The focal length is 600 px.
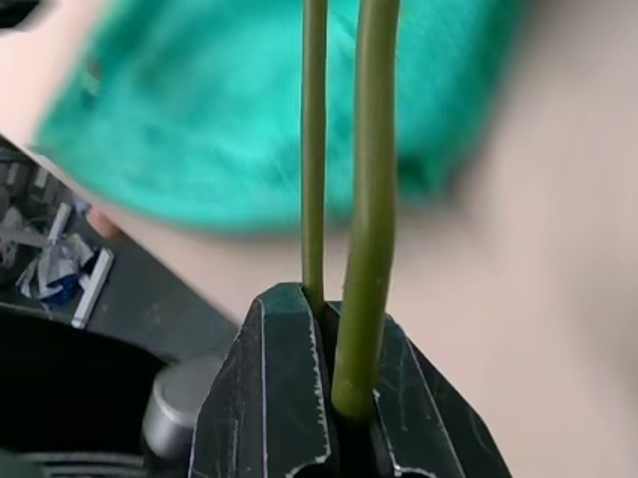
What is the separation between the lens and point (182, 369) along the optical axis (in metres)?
0.495

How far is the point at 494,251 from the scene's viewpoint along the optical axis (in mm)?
182

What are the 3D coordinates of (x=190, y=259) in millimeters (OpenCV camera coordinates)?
(-62, 10, 283)

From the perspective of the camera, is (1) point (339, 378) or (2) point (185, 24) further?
(2) point (185, 24)

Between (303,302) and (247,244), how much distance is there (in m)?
0.182

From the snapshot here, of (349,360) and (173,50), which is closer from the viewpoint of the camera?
(349,360)

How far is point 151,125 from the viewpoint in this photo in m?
0.327

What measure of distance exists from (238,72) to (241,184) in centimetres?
6.2

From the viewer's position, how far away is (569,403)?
162 mm

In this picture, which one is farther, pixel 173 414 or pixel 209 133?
pixel 173 414

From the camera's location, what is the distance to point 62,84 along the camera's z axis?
0.413 metres

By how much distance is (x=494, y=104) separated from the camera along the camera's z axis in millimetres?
192

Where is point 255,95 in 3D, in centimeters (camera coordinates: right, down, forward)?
(-2.9, -6.4, 27.1)

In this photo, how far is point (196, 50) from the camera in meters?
0.317

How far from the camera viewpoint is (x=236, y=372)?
0.224 ft

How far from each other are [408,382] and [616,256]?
120 millimetres

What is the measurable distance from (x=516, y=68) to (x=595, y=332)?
8.3cm

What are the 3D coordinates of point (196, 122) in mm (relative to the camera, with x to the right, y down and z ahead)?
(-62, -58, 299)

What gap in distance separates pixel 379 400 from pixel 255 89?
22.8 centimetres

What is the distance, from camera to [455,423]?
0.064 m

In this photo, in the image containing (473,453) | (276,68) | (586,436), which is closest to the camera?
(473,453)

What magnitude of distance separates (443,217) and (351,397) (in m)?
0.138

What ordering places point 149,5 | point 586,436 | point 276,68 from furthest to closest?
1. point 149,5
2. point 276,68
3. point 586,436
